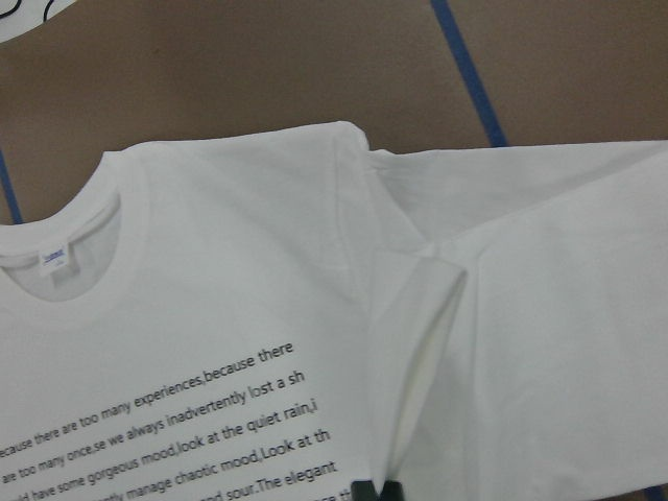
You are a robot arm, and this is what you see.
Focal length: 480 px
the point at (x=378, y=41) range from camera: 35 cm.
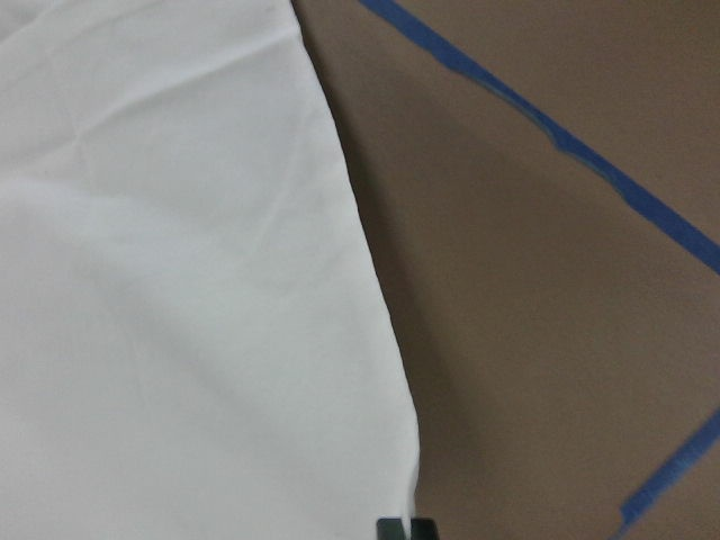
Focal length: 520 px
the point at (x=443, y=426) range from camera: 26 cm.
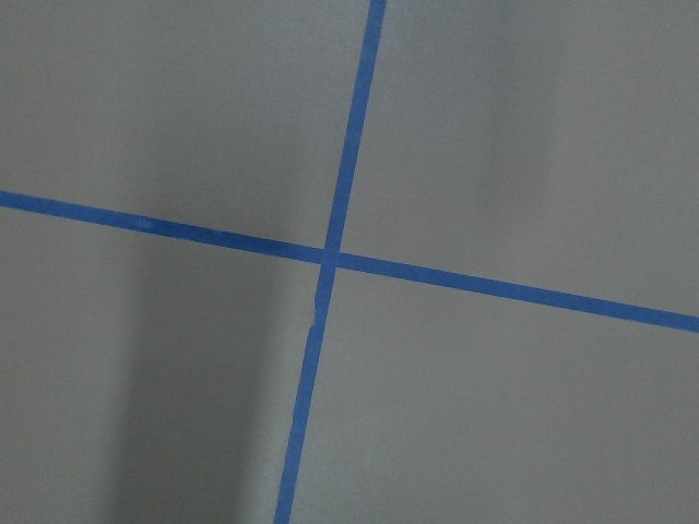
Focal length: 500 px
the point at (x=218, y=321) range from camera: 32 cm.
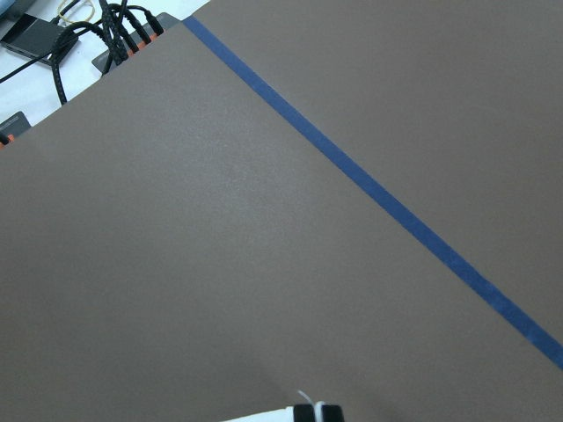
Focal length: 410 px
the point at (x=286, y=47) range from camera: 29 cm.
